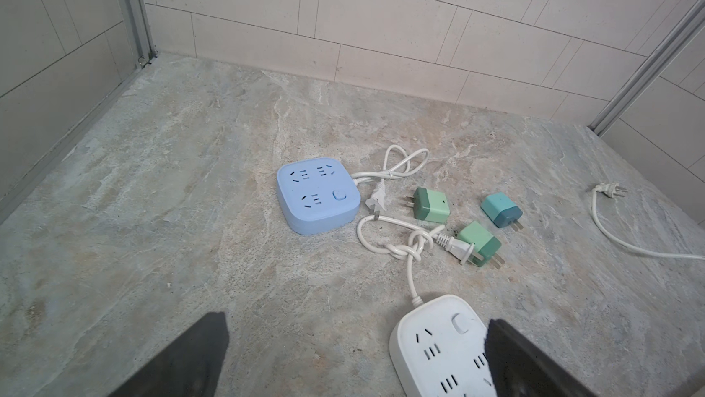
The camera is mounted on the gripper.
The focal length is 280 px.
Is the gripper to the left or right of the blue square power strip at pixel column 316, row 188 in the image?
Right.
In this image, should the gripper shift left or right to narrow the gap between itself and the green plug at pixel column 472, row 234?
Right.
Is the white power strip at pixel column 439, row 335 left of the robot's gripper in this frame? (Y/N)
N.
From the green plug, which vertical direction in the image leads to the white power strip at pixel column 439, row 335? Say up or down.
Down.
